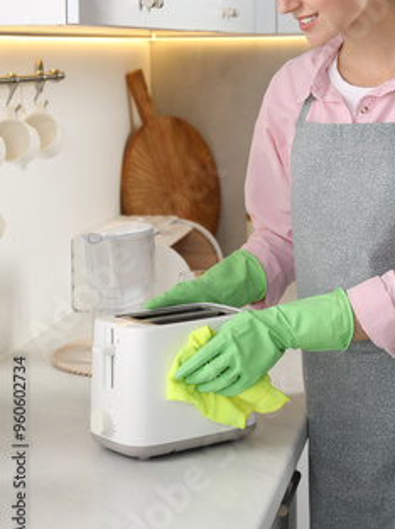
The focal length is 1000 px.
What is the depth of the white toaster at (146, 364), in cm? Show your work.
Edges: (90, 416), (255, 416)
Real span: about 20.8 cm
Span in the image = 255 - 90 = 165 px
Depth = focal length * real span / span in the image = 1000 * 20.8 / 165 = 126.1 cm
